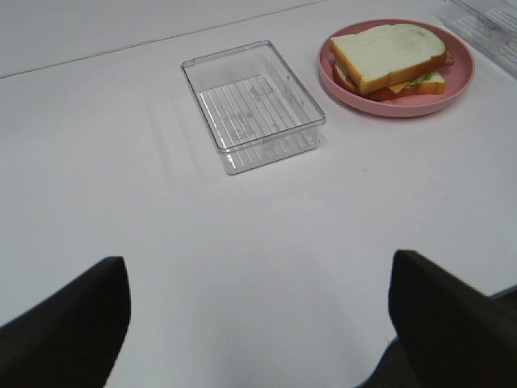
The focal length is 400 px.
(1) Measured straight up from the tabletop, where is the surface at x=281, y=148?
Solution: approximately 1.9cm
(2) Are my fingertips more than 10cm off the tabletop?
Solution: yes
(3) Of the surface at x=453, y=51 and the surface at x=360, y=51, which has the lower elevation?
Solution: the surface at x=453, y=51
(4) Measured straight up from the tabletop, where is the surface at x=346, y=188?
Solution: approximately 0.0cm
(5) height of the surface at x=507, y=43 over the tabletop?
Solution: approximately 3.7cm
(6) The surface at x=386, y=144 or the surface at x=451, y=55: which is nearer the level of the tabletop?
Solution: the surface at x=386, y=144
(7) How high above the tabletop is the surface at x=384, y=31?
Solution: approximately 5.0cm
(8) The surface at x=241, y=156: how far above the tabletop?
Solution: approximately 2.6cm
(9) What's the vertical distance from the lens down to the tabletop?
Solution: approximately 35.8cm
